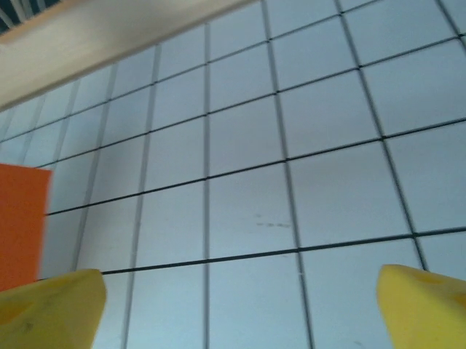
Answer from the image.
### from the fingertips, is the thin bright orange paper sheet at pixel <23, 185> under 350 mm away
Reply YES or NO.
YES.

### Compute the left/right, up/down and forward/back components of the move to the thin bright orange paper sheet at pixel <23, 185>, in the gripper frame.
Left 173 mm / down 37 mm / forward 137 mm.

